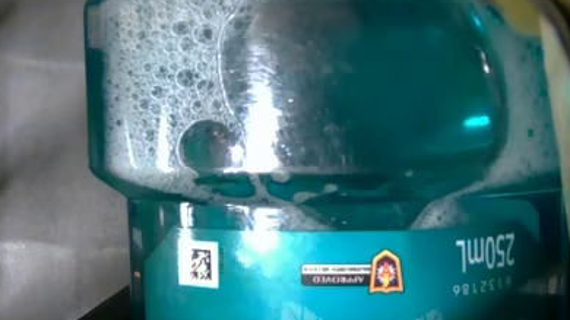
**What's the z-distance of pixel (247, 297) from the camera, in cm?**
7.0 cm

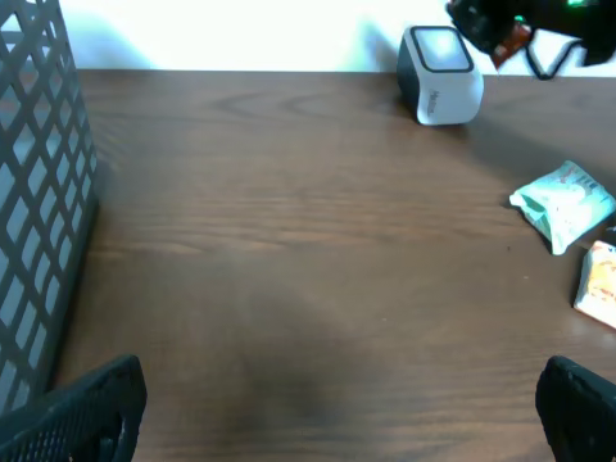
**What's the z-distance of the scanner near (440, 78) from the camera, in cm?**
47.8 cm

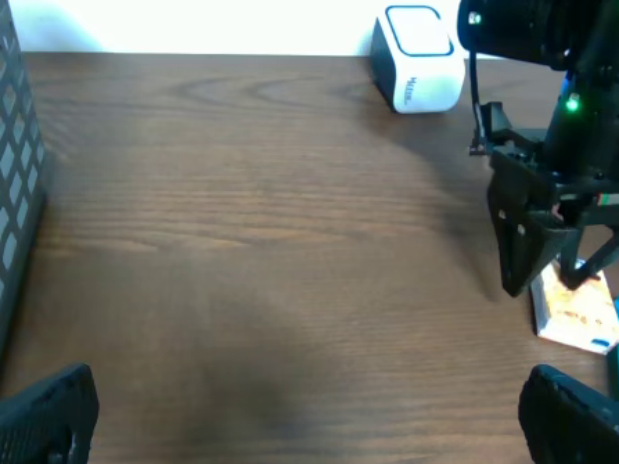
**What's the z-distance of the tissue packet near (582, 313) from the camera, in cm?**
33.0 cm

